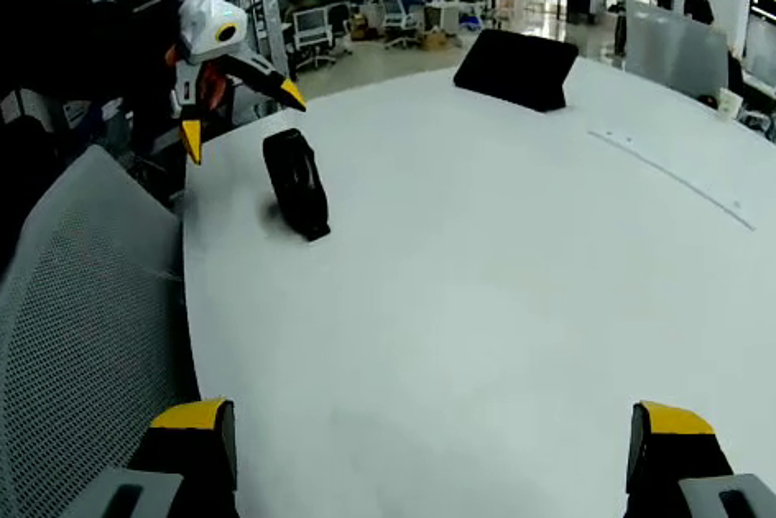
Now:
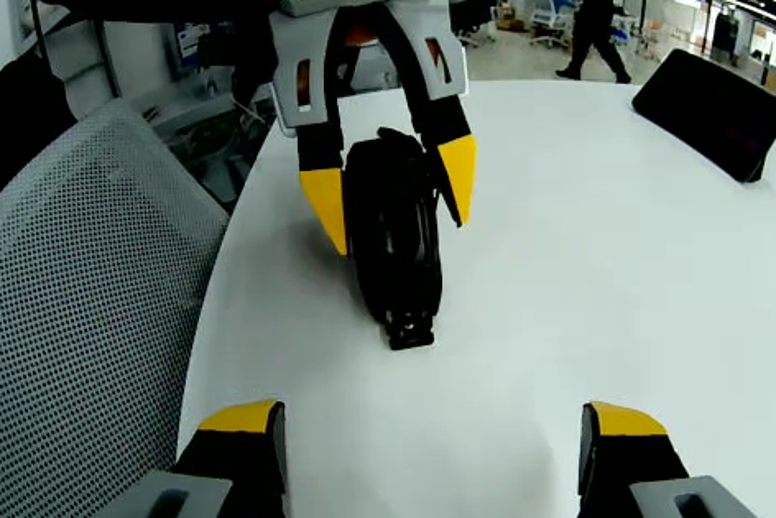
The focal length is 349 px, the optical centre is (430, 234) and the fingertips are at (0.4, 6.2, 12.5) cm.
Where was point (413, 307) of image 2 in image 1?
[314, 219]
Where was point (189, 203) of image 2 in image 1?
[149, 211]
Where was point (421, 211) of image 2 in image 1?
[308, 159]
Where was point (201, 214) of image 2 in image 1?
[159, 218]
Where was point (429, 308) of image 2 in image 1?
[323, 214]
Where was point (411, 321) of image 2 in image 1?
[316, 225]
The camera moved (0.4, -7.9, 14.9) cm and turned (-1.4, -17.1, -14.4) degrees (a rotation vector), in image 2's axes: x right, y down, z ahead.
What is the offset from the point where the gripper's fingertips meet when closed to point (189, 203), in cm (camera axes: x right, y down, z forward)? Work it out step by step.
In image 1: (149, 211)
Lens distortion: too large to triangulate
Depth ≈ 25.7 cm
Right of the camera ≈ -21.4 cm
Down from the camera ≈ -2.8 cm
From the fingertips = (right, down, depth) - fingertips = (-21.4, -2.8, 25.7) - (0.4, 6.2, 12.5) = (-21.8, -9.0, 13.2) cm
Between the fingers? no
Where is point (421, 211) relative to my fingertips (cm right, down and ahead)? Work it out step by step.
In image 1: (308, 159)
Lens distortion: too large to triangulate
Depth ≈ 16.9 cm
Right of the camera = (x - centre x) · depth / focal length = (421 - 430) · 16.9 / 349 = -0.4 cm
Down from the camera = (y - centre y) · depth / focal length = (211 - 234) · 16.9 / 349 = -1.1 cm
From the fingertips = (right, down, depth) - fingertips = (-0.4, -1.1, 16.9) - (0.4, 6.2, 12.5) = (-0.8, -7.3, 4.4) cm
Between the fingers? no
